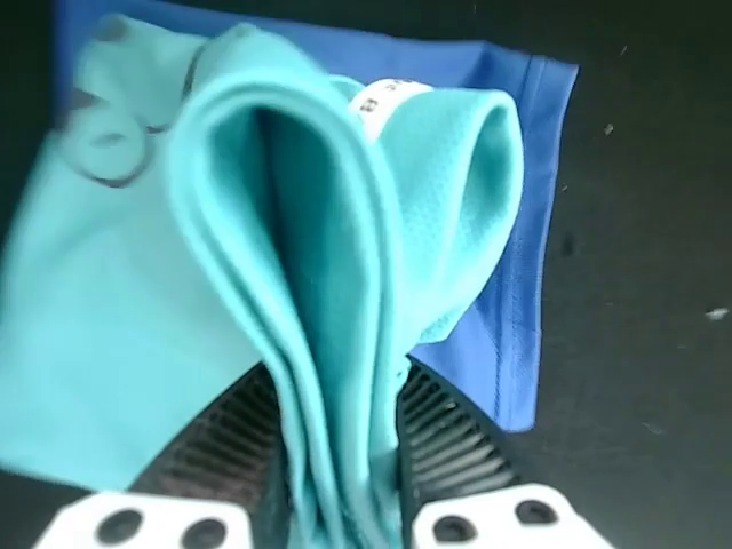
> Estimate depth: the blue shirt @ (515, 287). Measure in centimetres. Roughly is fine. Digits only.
23
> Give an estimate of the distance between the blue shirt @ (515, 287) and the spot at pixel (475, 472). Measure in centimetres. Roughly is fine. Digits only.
15
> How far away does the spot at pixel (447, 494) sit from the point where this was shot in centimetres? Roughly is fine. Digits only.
8
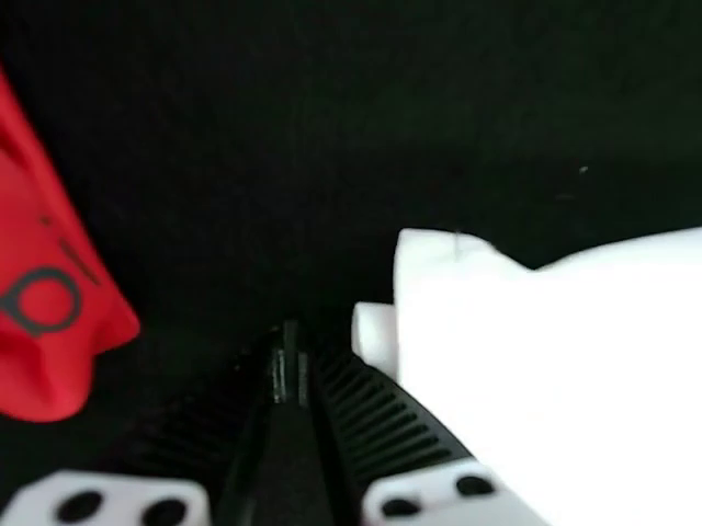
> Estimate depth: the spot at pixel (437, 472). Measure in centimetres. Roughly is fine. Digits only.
8
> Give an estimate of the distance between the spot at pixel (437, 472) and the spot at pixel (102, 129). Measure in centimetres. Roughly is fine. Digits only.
10
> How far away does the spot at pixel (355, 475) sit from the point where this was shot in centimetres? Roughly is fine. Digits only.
8
